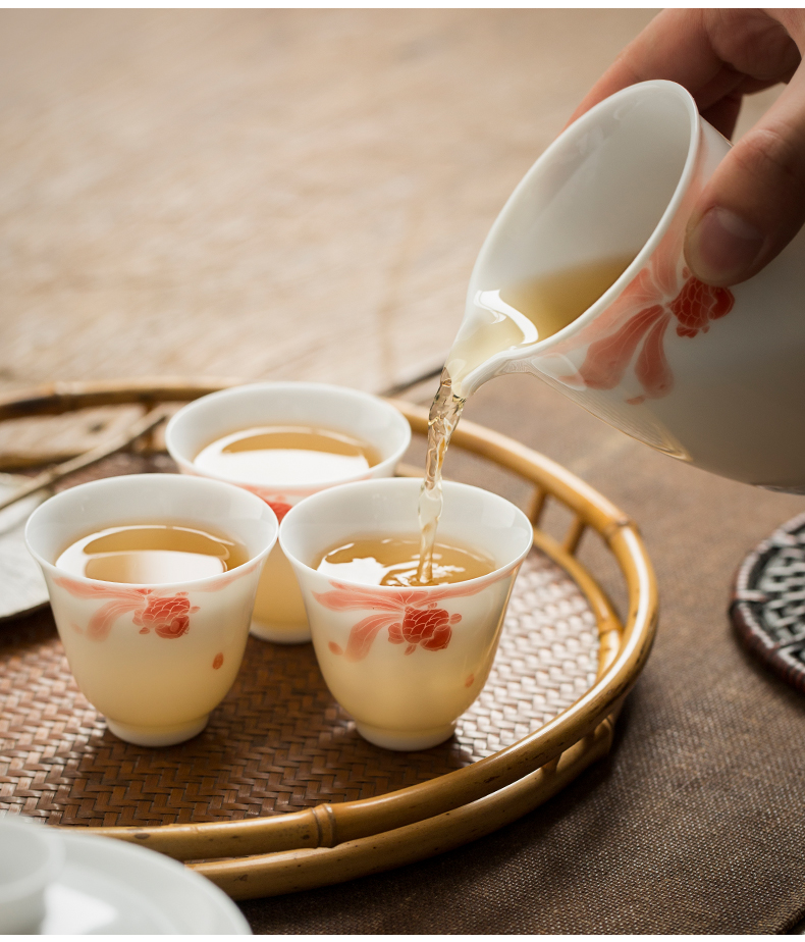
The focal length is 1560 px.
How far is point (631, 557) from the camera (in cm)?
45.8
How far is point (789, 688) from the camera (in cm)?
45.0
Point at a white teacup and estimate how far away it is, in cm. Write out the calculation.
Position in the image: (406, 626)
Edges: (401, 479), (410, 748)
Size in pixels = √((410 − 401)² + (748 − 479)²) = 269 px
Real size ≈ 6.9 cm
Distance from the camera = focal length × real size ÷ size in pixels = 1560 × 6.9 ÷ 269 = 40.0 cm
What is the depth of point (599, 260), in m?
0.41
